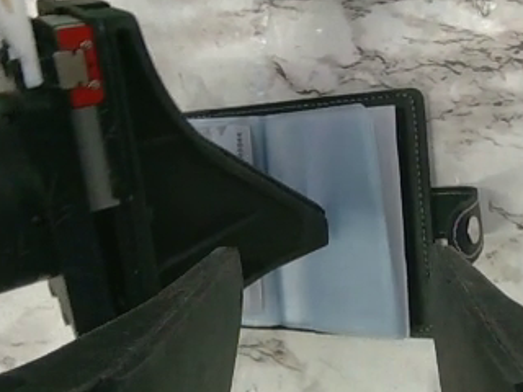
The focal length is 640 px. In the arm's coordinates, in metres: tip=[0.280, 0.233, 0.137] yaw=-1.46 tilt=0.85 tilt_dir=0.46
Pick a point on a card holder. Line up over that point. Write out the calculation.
Card holder: pixel (437, 214)
Going straight down, the gripper lands at: (450, 203)
Gap right in the picture ≈ -0.006 m
Gap up in the picture ≈ -0.005 m
Picture right, in the arm's axes = (cos(yaw), sin(yaw)) = (cos(-1.46), sin(-1.46)) = (0.111, -0.994)
Picture up, in the arm's axes = (-sin(yaw), cos(yaw)) = (0.994, 0.111)
Move = gap right * picture right + gap up * picture up = -0.006 * (0.111, -0.994) + (-0.005) * (0.994, 0.111) = (-0.006, 0.005) m
New position = tip + move = (0.280, 0.233) + (-0.006, 0.005) = (0.274, 0.238) m
Distance to move = sqrt((-0.006)^2 + 0.005^2) = 0.008 m
Lined up already (within 0.02 m)? 0.008 < 0.02, so yes
